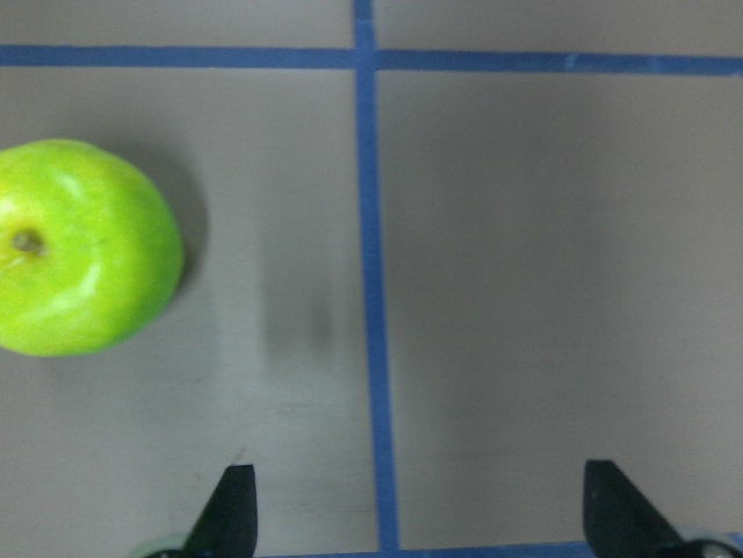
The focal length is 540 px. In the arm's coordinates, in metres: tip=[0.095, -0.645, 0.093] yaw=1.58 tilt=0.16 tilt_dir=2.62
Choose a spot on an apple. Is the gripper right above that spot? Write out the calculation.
Apple: at (91, 244)
Where the gripper would land: (386, 407)
Error right in the picture ~ -0.109 m
Error up in the picture ~ 0.074 m
Picture right, in the arm's axes = (cos(yaw), sin(yaw)) = (cos(1.58), sin(1.58)) = (-0.009, 1.000)
Picture up, in the arm's axes = (-sin(yaw), cos(yaw)) = (-1.000, -0.009)
Move = error right * picture right + error up * picture up = -0.109 * (-0.009, 1.000) + 0.074 * (-1.000, -0.009) = (-0.073, -0.110) m
New position = tip + move = (0.095, -0.645) + (-0.073, -0.110) = (0.022, -0.755) m
Distance to move = sqrt((-0.073)**2 + (-0.110)**2) = 0.132 m
Lined up (within 0.02 m)? 0.132 >= 0.02, so no
